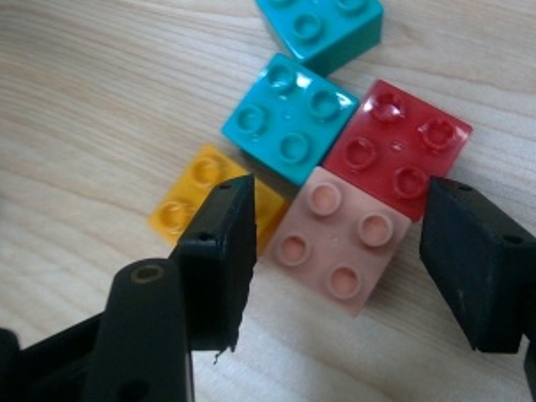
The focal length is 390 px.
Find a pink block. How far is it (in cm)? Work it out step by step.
Location: (336, 238)
Edges: (289, 212), (383, 268)
Span in the image = sqrt((383 - 289)^2 + (268 - 212)^2) = 109 px
Actual span ≈ 3.1 cm
Distance = focal length * actual span / span in the image = 390 * 3.1 / 109 = 11.1 cm
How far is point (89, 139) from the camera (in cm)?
14.8
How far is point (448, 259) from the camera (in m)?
0.084
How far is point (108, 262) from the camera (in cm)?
13.8
